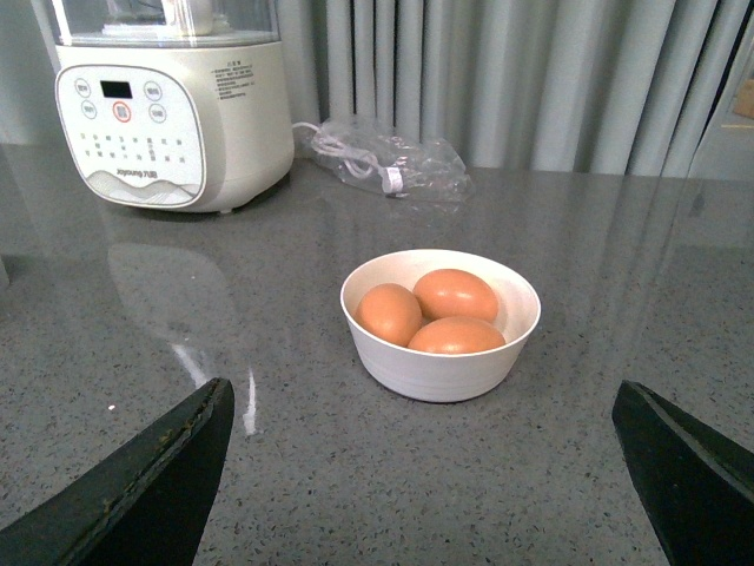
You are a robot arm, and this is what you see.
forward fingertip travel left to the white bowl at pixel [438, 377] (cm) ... 12
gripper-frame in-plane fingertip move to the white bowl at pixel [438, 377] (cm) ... right 2 and down 10
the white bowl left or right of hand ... right
